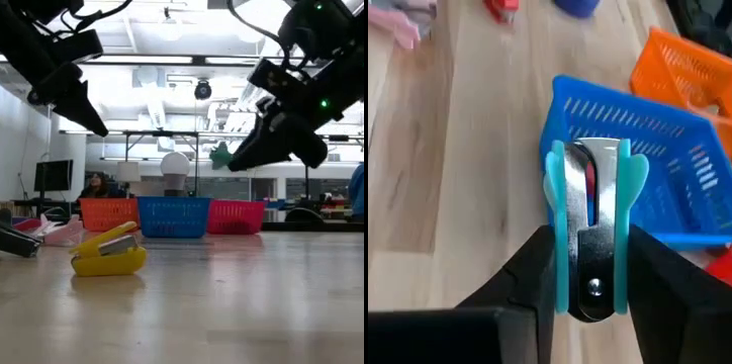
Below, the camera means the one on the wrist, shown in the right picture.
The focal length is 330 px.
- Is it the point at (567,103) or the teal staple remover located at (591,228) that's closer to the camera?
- the teal staple remover located at (591,228)
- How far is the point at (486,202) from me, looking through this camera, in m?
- 0.212 m
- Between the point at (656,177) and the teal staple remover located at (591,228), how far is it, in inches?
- 8.6 in
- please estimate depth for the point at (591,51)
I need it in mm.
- 356 mm
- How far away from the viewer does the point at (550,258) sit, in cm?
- 8.1 cm
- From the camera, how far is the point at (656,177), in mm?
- 292 mm
